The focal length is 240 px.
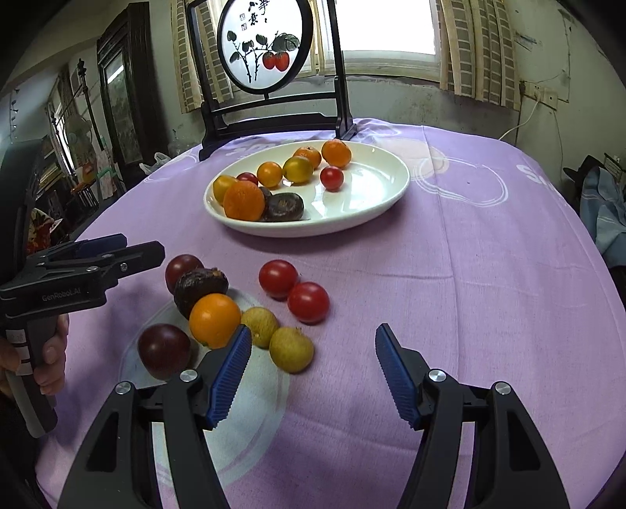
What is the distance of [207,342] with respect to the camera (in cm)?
14.3

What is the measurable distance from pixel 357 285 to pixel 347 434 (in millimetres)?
112

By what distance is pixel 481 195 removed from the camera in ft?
0.82

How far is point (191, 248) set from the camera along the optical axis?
0.25 metres

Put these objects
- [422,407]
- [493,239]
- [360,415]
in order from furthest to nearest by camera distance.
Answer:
[493,239], [360,415], [422,407]

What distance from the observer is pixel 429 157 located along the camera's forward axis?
332 mm

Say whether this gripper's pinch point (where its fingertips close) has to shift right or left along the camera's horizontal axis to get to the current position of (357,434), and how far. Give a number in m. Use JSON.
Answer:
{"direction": "right", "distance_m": 0.023}

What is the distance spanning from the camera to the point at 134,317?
0.19 meters

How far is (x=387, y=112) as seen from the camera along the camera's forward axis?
865mm

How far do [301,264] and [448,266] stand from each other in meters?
0.13

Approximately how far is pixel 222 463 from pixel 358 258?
0.623 feet

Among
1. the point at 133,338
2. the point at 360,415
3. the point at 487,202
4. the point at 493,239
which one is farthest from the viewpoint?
the point at 487,202

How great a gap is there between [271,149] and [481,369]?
0.40 metres

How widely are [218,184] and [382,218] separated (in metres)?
0.19

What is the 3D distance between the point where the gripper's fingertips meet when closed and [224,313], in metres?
0.06

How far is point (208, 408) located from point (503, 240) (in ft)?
0.91

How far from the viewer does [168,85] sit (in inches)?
39.12

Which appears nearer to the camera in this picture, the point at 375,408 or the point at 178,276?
the point at 375,408

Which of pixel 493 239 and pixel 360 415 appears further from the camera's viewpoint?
pixel 493 239

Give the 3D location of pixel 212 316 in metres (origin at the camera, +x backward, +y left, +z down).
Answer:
(-0.144, 0.066, 0.032)

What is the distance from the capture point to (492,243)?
19.5cm

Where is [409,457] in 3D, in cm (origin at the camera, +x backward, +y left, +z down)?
(-9.4, -5.3, 10.5)

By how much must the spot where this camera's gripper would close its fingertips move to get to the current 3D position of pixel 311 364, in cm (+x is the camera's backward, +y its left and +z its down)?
(-1.8, 0.3, 2.6)

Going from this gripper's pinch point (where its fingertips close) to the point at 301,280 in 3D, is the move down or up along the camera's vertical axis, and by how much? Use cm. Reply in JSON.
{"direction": "up", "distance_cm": 2.5}

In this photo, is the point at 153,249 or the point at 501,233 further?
the point at 501,233

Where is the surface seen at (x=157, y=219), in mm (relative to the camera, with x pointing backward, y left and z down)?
(-315, 246, -74)

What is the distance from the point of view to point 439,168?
12.05 inches
